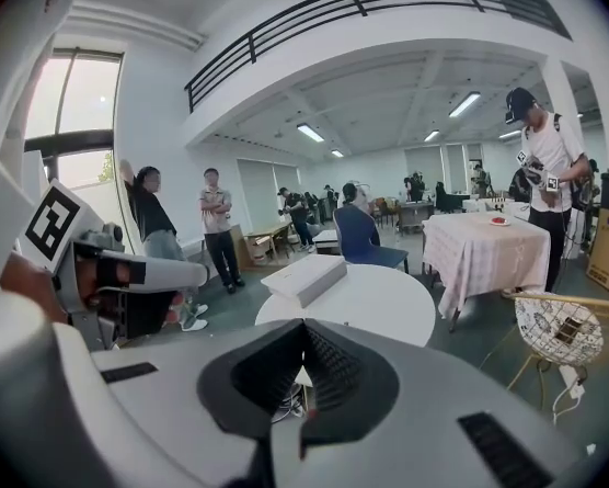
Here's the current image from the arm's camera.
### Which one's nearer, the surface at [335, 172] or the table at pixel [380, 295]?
The table at pixel [380, 295].

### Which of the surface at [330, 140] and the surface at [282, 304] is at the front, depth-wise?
The surface at [282, 304].

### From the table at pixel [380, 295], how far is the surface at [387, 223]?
5.04 meters.

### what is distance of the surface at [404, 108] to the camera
2.53 meters.

